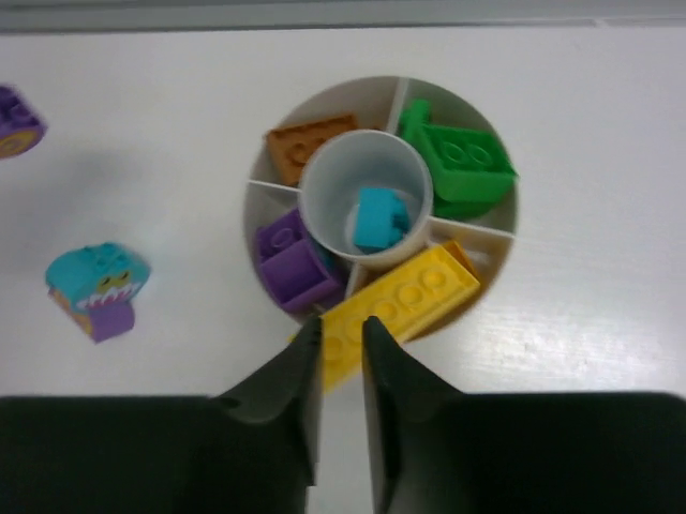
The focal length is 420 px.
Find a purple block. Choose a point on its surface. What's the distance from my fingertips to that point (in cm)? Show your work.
Where the fingertips would meet: at (338, 322), depth ≈ 14.9 cm
Purple block: at (294, 273), depth ≈ 22.4 cm
Ahead = object depth - fingertip depth = 22.4 - 14.9 = 7.5 cm
Right of the fingertips ≈ -2.4 cm
Down from the fingertips ≈ -1.4 cm
Total distance = sqrt(ahead^2 + right^2 + down^2) = sqrt(7.5^2 + (-2.4)^2 + (-1.4)^2) = 8.0 cm
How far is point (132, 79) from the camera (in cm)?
38.3
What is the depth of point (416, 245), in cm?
21.7
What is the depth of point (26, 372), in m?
0.364
